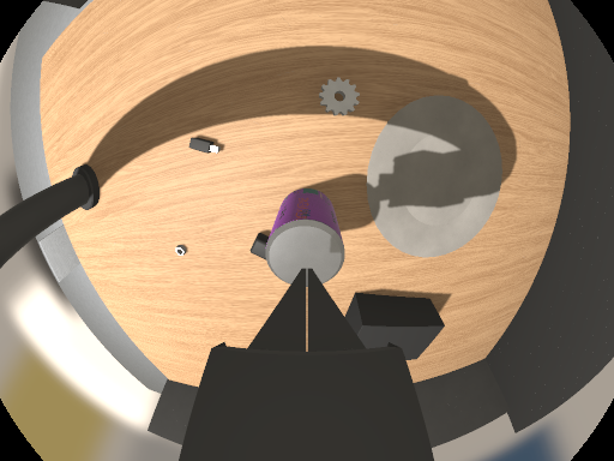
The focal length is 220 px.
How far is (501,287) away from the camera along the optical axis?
0.366 metres

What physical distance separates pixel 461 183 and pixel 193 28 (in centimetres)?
44.3

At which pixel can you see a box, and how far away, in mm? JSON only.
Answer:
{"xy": [395, 322], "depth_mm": 301}

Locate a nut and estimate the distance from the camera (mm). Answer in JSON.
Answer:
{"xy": [182, 250], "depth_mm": 316}

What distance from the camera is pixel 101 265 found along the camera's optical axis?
0.357 meters

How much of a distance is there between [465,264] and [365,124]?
0.315 m

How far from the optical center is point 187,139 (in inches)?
9.78

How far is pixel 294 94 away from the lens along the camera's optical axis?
226 millimetres

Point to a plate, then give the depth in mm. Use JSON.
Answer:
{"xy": [433, 177], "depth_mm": 262}

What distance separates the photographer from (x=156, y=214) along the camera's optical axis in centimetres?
29.7

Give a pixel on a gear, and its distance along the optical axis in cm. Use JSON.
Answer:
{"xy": [338, 105], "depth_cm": 21.7}

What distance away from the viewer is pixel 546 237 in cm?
30.4

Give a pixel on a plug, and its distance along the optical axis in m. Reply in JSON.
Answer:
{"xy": [203, 145], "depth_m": 0.241}

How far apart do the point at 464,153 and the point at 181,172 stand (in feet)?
1.340

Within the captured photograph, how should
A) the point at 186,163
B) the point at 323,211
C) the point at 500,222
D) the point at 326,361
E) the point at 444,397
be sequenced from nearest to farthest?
the point at 326,361 → the point at 323,211 → the point at 186,163 → the point at 500,222 → the point at 444,397

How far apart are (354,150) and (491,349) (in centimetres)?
85.9

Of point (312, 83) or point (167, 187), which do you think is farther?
point (167, 187)

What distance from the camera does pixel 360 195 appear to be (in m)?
0.282

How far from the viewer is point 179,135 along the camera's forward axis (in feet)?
0.802

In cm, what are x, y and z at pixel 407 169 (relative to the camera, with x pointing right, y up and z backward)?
(13.3, 8.0, -26.0)

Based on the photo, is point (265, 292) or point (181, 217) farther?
point (265, 292)

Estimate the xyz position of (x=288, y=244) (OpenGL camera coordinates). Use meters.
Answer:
(-0.016, -0.012, -0.190)

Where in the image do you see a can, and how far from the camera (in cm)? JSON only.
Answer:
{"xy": [305, 237], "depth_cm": 18.6}
